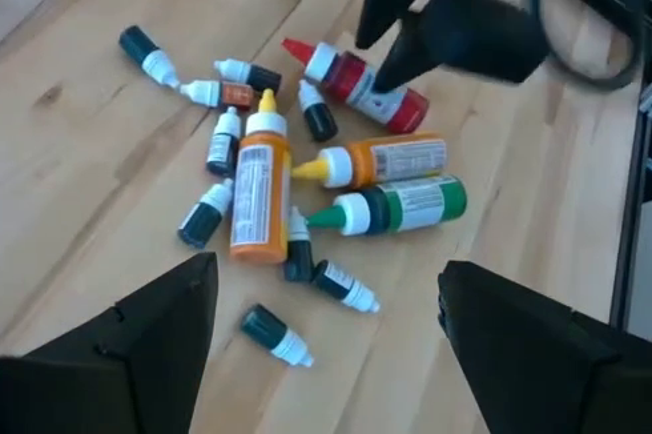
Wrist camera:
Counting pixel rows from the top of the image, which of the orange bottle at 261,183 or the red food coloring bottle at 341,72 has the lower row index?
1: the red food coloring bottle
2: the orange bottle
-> 1
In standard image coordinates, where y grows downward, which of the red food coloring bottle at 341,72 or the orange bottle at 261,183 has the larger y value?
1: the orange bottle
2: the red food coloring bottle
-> 1
